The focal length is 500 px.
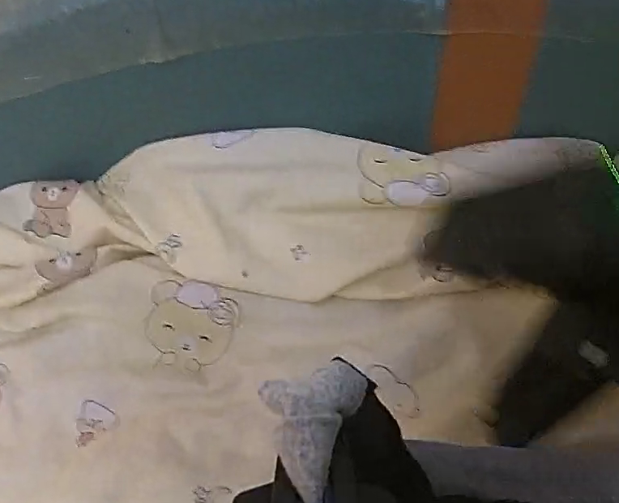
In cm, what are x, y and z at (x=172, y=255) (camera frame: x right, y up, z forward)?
(-8.9, -0.1, 31.6)

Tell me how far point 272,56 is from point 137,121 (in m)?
0.099

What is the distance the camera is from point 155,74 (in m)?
0.281

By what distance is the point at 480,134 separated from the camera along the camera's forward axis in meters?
0.312

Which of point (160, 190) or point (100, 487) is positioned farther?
point (160, 190)

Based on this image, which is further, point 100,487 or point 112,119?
point 112,119

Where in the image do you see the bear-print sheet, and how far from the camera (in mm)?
[27, 328], 299 mm

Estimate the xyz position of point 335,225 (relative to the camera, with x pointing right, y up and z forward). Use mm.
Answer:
(15, 16, 303)

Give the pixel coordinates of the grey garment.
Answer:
(310, 418)

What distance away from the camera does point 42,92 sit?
0.281m

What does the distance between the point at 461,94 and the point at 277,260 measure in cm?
15.4

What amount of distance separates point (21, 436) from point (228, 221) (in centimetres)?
19.0

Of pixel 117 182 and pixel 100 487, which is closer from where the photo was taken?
pixel 100 487

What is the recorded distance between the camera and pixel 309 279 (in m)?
0.298

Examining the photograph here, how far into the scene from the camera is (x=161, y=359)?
0.281 metres

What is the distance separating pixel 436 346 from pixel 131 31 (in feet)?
0.825

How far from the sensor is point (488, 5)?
0.799 feet

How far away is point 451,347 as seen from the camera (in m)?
0.268

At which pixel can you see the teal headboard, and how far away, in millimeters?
[229,53], 274 millimeters

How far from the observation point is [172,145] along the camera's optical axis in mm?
319
